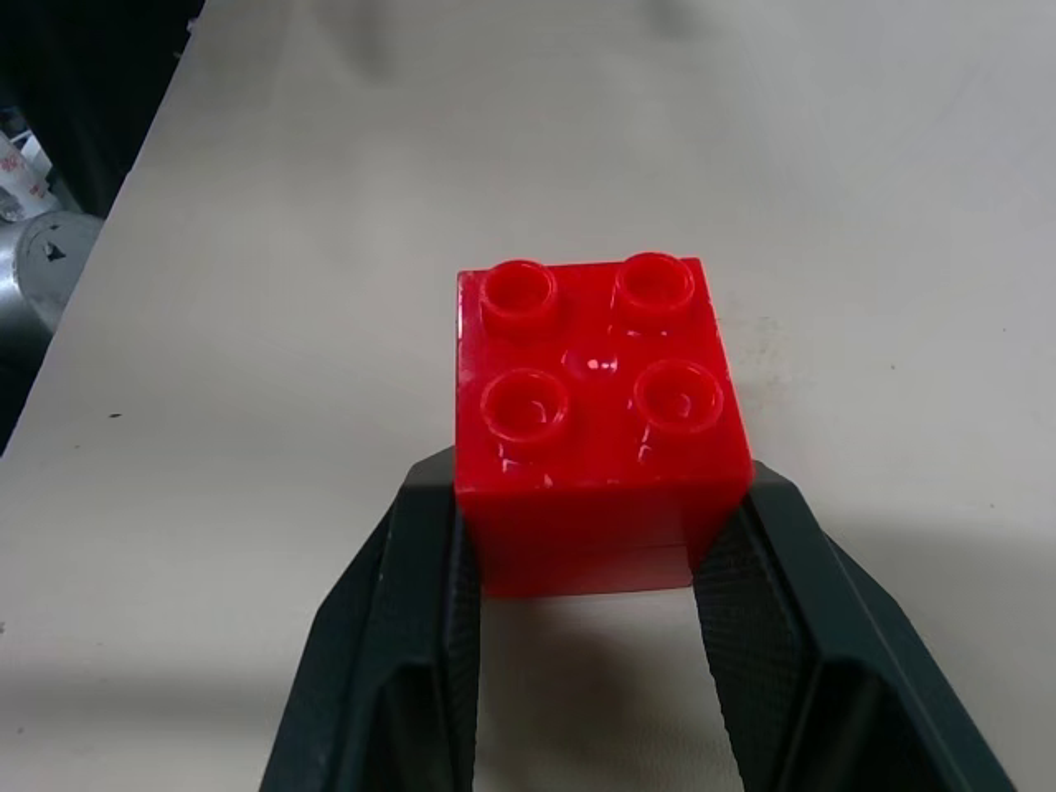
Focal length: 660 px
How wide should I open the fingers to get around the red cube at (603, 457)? 32 mm
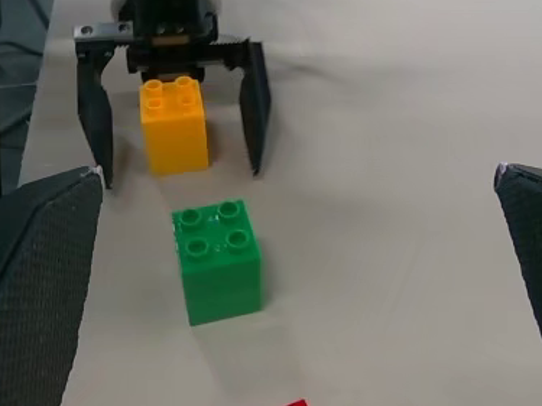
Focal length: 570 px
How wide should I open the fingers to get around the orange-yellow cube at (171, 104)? 29 mm
